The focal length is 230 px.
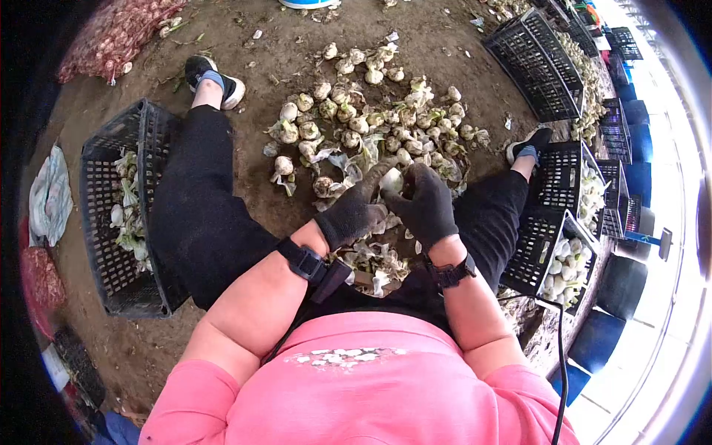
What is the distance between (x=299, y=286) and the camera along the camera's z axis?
0.280 m

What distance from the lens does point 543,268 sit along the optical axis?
50.4 centimetres

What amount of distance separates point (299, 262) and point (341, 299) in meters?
0.102

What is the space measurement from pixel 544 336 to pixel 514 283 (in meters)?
0.648

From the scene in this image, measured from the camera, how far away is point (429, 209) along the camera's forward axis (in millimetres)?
320

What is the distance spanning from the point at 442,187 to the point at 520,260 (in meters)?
0.512

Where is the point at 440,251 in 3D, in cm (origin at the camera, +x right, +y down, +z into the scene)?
(10.4, 3.1, 30.9)

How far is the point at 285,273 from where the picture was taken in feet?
0.873

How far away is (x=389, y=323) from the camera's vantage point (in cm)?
28.3

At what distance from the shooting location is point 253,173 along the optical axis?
20.06 inches

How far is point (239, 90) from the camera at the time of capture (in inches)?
16.46

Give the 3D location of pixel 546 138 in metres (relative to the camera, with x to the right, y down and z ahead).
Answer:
(0.665, -0.340, 0.601)

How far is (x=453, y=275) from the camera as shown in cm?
30.6

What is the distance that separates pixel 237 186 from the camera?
0.513 m

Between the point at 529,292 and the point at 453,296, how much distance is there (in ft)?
1.290

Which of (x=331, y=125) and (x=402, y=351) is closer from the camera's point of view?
(x=402, y=351)

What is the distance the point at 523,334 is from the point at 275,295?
3.792ft

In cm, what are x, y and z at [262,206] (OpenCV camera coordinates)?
(-26.2, -5.9, 52.9)

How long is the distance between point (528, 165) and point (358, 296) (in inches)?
26.14
